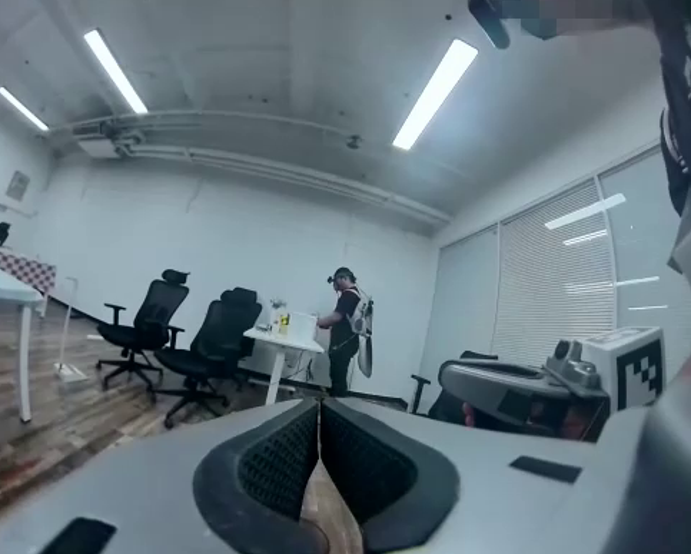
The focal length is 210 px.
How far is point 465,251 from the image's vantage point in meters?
2.583

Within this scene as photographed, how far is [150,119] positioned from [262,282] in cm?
315.3

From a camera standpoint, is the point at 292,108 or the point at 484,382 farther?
the point at 292,108

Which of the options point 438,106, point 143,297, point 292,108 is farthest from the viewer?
point 292,108

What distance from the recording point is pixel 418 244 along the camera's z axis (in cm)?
332.1

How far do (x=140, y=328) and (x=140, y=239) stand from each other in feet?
5.706

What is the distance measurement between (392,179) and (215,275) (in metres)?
2.944

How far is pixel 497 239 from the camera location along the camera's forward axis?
209.5cm

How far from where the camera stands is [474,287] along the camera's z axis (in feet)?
7.496

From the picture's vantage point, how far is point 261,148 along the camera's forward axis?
2.913 meters

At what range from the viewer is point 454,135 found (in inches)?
95.90

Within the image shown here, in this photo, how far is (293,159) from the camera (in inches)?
121.15

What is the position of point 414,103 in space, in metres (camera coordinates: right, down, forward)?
(0.628, -1.500, 1.602)

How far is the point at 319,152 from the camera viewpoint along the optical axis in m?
2.956

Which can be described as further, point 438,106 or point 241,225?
point 241,225

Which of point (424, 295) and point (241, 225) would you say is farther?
point (424, 295)

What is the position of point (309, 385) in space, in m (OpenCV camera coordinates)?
(-0.457, 1.461, 2.650)

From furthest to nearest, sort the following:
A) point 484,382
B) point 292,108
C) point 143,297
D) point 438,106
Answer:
point 292,108 → point 143,297 → point 438,106 → point 484,382

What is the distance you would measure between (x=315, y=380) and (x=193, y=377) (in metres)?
1.819

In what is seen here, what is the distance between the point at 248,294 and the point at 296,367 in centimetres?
114.9

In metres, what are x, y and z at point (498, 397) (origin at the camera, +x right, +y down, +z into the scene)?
(0.124, 0.092, 0.140)

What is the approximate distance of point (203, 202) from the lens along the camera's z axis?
8.884 ft

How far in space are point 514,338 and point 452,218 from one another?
1900 mm
